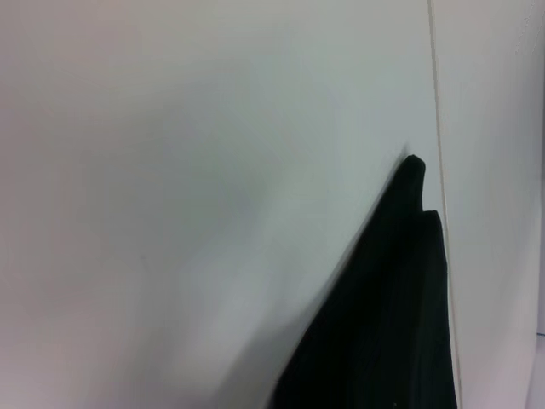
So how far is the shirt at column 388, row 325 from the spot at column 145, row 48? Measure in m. approx. 0.166 meters
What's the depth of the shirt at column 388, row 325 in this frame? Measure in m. approx. 0.236 meters
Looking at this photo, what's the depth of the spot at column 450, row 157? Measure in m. approx. 0.381 meters
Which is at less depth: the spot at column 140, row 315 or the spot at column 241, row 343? the spot at column 140, row 315
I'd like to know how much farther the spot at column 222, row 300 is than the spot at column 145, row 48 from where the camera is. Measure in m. approx. 0.036 meters
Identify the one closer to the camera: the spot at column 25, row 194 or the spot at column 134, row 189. the spot at column 25, row 194
